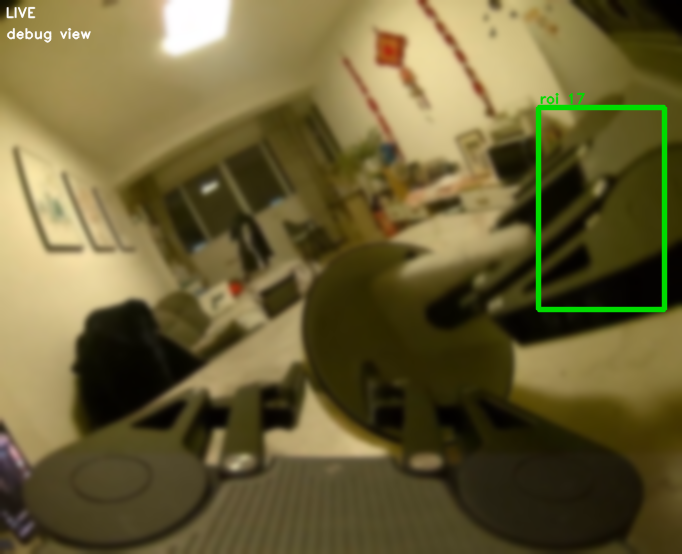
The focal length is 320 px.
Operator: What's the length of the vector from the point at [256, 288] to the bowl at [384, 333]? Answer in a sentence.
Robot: In the real scene, the point at [256, 288] and the bowl at [384, 333] are separated by 3.48 metres, point to point.
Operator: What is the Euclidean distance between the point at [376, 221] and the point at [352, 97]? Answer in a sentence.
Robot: distance from the point at [376, 221] to the point at [352, 97] is roughly 1.94 metres
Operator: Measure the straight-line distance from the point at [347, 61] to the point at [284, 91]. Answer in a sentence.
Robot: The vector from the point at [347, 61] to the point at [284, 91] has a length of 1.20 metres.
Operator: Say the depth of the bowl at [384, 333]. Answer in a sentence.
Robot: Seen from the camera, the bowl at [384, 333] lies at a depth of 0.17 metres.
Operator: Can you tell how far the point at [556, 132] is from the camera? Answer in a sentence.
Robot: Seen from the camera, the point at [556, 132] lies at a depth of 1.58 metres.
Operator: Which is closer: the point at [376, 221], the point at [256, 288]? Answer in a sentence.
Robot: From the camera's viewpoint, the closer of the point at [376, 221] and the point at [256, 288] is the point at [256, 288].
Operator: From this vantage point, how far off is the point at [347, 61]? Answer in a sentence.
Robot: The z-distance from the camera to the point at [347, 61] is 3.20 metres.
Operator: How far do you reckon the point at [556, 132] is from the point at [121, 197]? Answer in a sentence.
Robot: The point at [556, 132] and the point at [121, 197] are 4.95 metres apart.
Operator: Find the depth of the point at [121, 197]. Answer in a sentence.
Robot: The point at [121, 197] lies at roughly 3.57 metres from the camera.
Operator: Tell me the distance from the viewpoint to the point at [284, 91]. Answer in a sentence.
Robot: Along the camera's viewing axis, the point at [284, 91] is 3.98 metres out.
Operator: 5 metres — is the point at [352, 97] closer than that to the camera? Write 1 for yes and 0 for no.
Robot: 1
